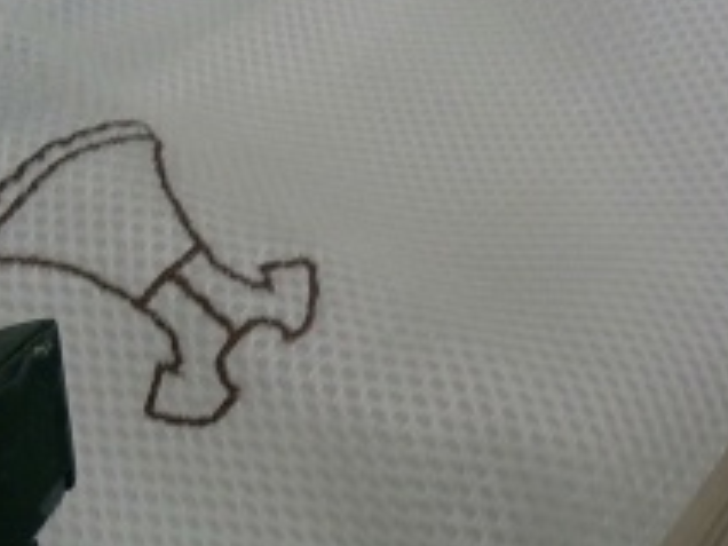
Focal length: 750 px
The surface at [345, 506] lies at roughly 13.9 centimetres from the camera.
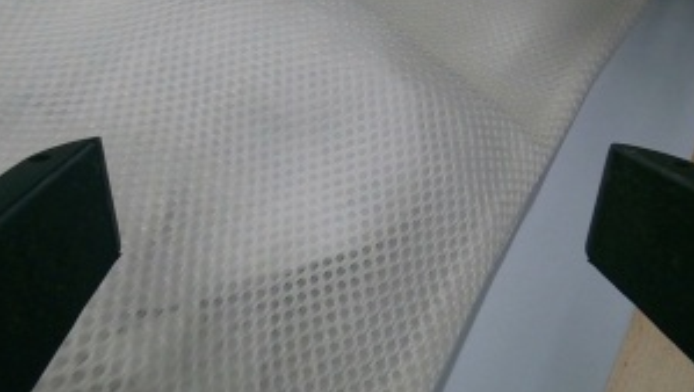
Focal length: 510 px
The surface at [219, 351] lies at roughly 13.9 centimetres from the camera.
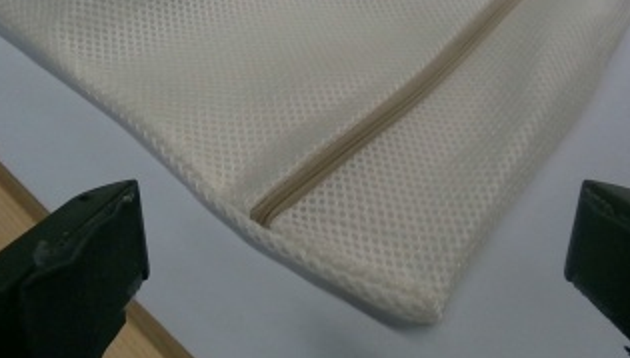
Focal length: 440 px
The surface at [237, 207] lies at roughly 17.7 centimetres from the camera.
